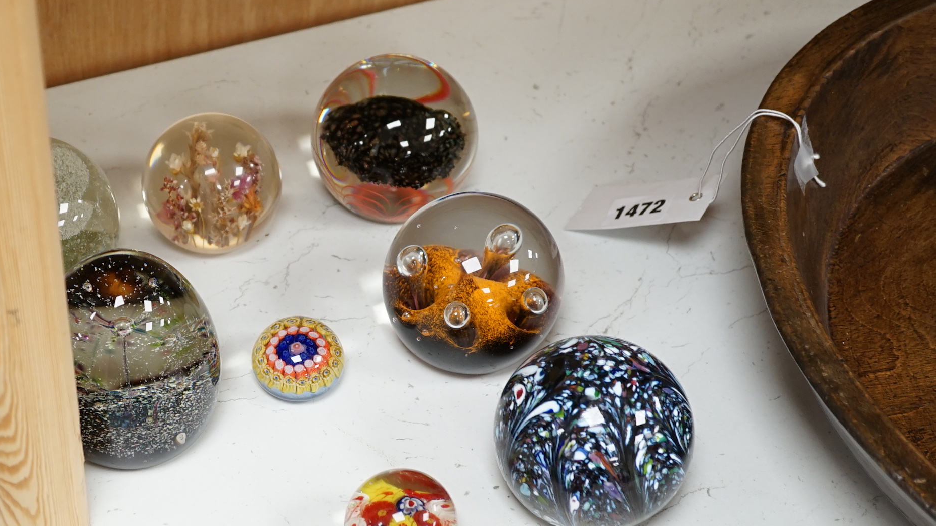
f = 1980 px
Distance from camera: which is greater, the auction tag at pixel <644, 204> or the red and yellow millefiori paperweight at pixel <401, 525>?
the auction tag
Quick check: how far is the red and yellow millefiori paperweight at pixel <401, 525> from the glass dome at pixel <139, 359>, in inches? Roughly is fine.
Around 4 in, point to point.
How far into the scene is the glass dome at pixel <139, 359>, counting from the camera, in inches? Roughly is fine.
Approximately 28 in.
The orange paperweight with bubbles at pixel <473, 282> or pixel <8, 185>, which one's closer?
Pixel <8, 185> is closer to the camera.
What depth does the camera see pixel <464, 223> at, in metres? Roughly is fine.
0.75 m.
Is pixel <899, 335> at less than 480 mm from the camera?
no
